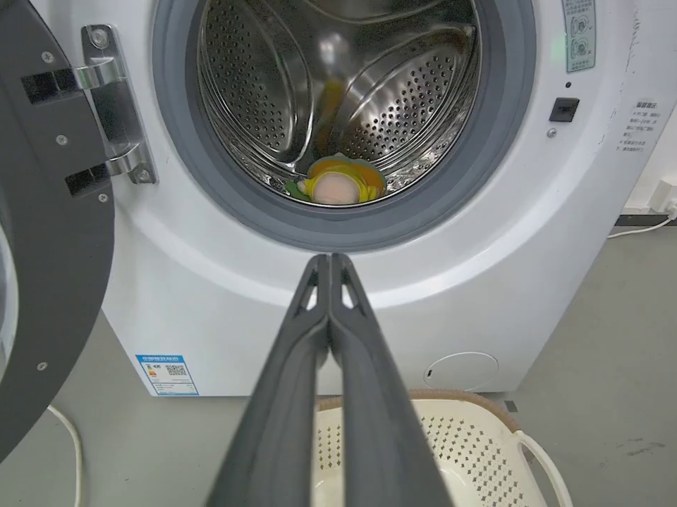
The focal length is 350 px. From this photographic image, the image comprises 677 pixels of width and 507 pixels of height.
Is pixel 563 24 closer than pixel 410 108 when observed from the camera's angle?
Yes

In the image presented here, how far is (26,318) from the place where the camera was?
265 mm

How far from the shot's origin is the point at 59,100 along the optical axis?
0.244 m

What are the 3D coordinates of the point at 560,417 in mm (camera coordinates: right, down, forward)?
(375, 279, 581)

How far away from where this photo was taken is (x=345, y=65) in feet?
2.110

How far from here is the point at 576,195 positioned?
353mm

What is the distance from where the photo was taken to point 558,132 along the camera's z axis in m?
0.333

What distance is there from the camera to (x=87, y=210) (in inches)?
11.26

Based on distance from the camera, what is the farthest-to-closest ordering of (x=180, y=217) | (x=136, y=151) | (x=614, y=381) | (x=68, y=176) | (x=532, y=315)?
(x=614, y=381), (x=532, y=315), (x=180, y=217), (x=136, y=151), (x=68, y=176)

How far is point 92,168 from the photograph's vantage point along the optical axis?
292mm

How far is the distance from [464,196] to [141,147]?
1.089 ft

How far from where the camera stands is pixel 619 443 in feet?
1.792

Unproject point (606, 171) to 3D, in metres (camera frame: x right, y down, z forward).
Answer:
(0.267, -0.082, 0.337)

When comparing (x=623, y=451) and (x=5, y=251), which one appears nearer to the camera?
(x=5, y=251)

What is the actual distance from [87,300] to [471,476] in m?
0.529

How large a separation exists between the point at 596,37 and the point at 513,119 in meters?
0.091

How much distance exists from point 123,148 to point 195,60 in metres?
0.108

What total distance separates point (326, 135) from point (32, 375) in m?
0.606

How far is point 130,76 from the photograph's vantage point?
0.293 meters

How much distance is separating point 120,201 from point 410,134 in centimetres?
55.6

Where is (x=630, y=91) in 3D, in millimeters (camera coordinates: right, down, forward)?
(257, -144, 292)

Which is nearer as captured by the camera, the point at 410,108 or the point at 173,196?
the point at 173,196

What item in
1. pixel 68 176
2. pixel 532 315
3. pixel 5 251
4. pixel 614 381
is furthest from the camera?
pixel 614 381
